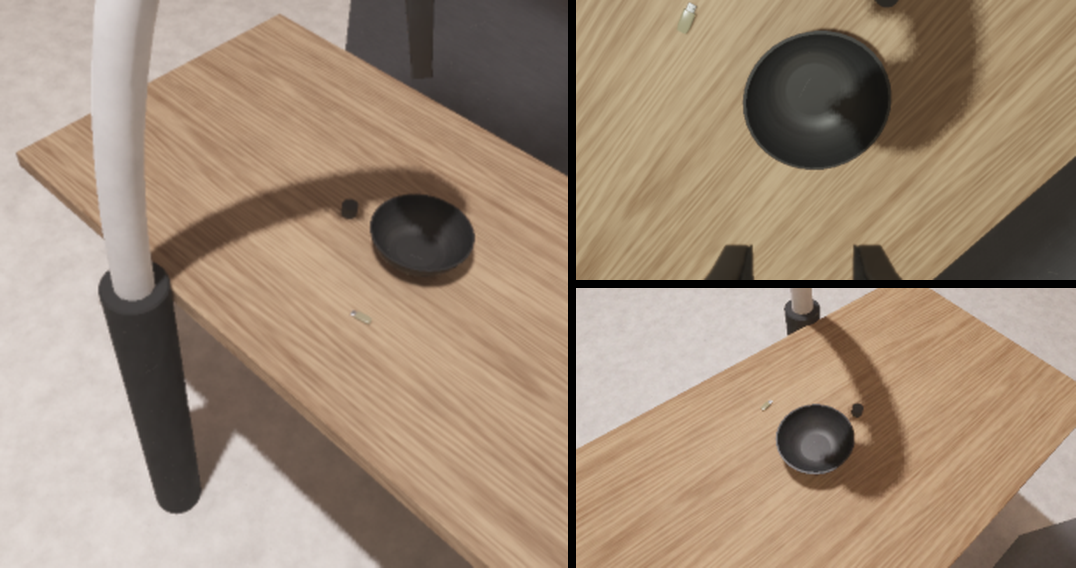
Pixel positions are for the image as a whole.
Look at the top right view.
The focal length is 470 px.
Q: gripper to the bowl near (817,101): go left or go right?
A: right
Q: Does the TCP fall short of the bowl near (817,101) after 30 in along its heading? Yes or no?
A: no
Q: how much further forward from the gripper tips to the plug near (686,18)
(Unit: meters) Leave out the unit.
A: 0.297
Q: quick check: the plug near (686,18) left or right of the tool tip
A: left
